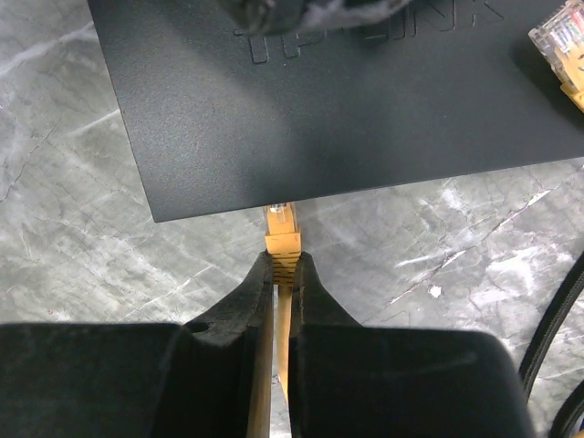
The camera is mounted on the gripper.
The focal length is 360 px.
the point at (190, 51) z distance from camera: 0.105 m
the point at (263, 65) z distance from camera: 0.105 m
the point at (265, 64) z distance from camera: 0.105 m
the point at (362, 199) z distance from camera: 0.146 m
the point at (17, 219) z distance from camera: 0.150 m
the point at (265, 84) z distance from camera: 0.107 m
